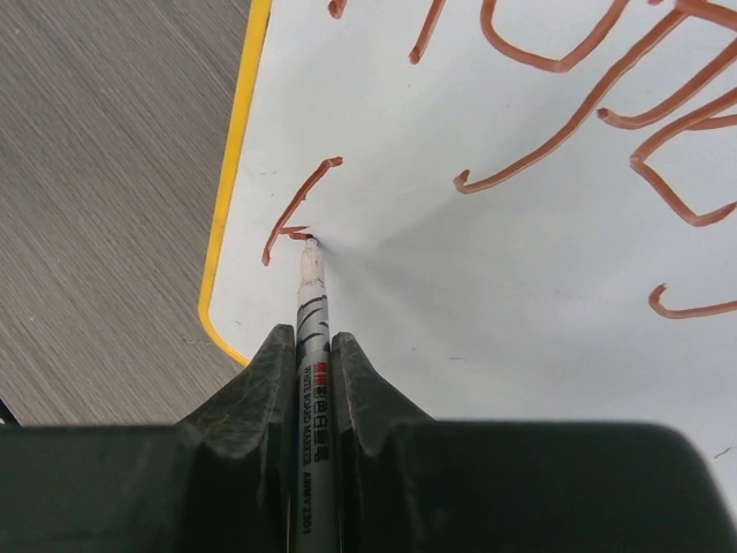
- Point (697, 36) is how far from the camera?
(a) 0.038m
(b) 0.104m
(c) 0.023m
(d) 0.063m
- b
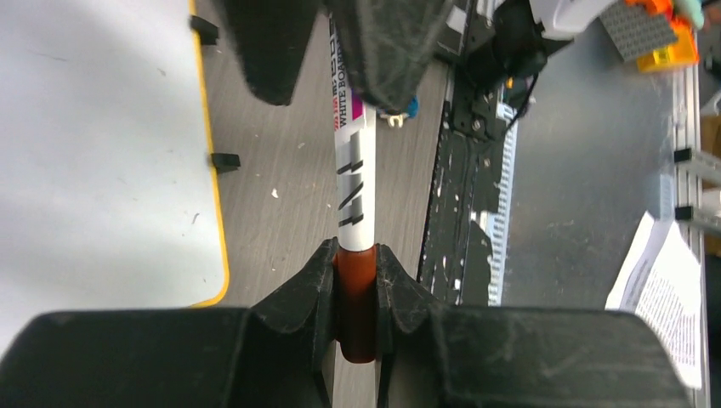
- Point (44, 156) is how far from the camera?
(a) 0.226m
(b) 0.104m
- a
